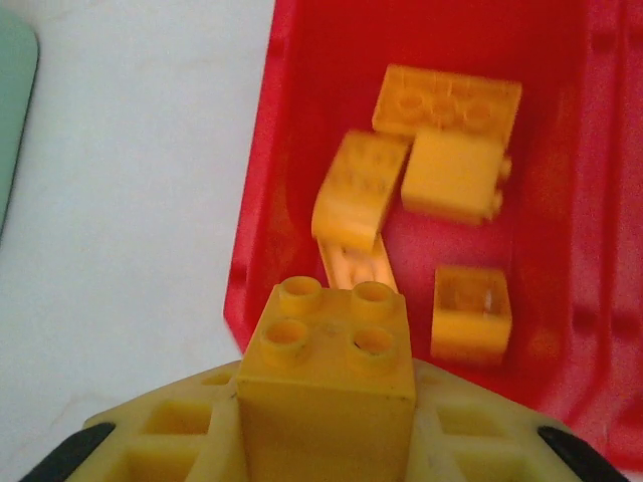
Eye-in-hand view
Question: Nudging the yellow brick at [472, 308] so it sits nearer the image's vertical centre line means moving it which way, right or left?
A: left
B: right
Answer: A

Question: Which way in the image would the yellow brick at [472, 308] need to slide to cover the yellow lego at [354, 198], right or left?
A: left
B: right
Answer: A

